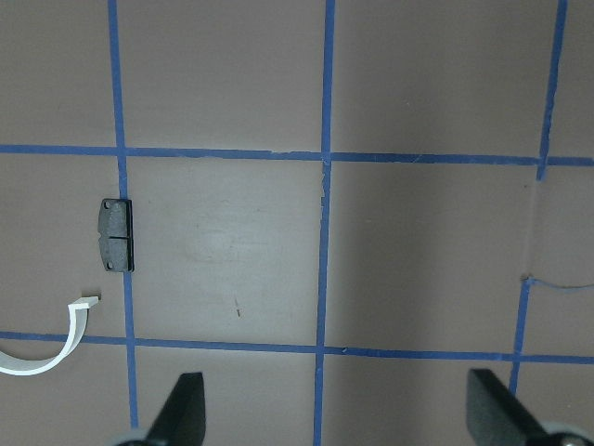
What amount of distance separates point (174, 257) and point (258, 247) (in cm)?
10.4

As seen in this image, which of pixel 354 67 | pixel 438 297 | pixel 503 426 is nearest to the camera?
pixel 503 426

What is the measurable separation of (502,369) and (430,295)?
5.17 inches

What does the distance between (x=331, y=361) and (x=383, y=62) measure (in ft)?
1.17

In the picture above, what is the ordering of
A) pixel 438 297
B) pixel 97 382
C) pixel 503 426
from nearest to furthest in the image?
pixel 503 426
pixel 438 297
pixel 97 382

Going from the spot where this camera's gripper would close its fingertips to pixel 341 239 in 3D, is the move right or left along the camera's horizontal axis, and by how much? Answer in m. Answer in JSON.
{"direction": "right", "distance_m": 0.037}

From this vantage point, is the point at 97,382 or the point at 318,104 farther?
the point at 97,382

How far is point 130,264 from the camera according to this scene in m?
0.52

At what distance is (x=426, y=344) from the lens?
0.53 meters

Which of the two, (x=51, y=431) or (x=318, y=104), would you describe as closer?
(x=318, y=104)

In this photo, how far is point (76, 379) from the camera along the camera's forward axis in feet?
1.83

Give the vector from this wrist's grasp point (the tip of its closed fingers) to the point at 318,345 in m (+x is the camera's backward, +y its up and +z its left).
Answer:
(-0.372, -0.091, -0.012)

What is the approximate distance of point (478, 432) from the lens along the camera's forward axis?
0.14 m

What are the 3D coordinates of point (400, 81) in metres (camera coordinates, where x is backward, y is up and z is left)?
(-0.471, 0.157, -0.111)

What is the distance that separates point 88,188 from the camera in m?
0.51

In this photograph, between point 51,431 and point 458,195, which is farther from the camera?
point 51,431

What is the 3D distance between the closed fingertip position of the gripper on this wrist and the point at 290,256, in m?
0.35

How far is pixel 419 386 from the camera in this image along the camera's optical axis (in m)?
0.54

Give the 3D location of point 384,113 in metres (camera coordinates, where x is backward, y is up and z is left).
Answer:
(-0.478, 0.123, -0.095)

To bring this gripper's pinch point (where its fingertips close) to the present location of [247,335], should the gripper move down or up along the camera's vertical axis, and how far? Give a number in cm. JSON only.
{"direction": "down", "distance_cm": 8.1}

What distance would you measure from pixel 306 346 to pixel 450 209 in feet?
0.78

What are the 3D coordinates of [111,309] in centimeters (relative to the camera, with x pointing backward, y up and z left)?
(-53.7, -10.6, 23.4)

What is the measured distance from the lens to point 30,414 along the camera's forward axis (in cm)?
57.0

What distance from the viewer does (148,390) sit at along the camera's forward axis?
21.84 inches

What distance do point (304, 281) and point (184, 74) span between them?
27.4 centimetres

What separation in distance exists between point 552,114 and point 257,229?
353mm

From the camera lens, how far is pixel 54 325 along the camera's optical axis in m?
0.55
